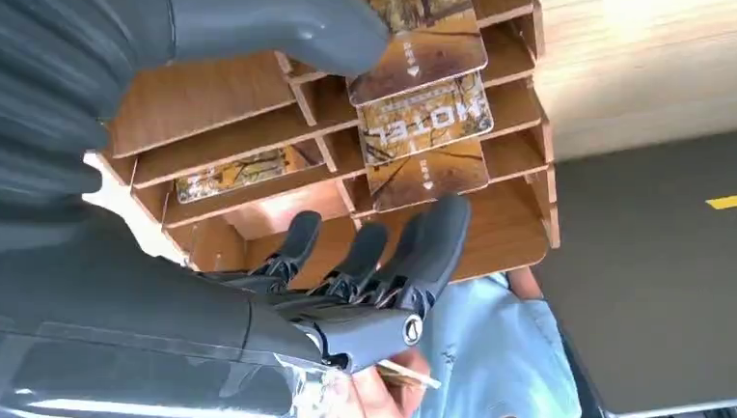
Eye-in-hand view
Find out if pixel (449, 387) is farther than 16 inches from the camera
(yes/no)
yes
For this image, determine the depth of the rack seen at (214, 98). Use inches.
Roughly 7.4 inches from the viewpoint.
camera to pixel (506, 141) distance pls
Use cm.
About 22.6 centimeters.
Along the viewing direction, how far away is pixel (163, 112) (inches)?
It's roughly 7.6 inches from the lens.
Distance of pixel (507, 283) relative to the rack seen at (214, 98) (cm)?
That's roughly 80.3 centimeters.
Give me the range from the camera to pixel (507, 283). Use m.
Approximately 0.873 meters.
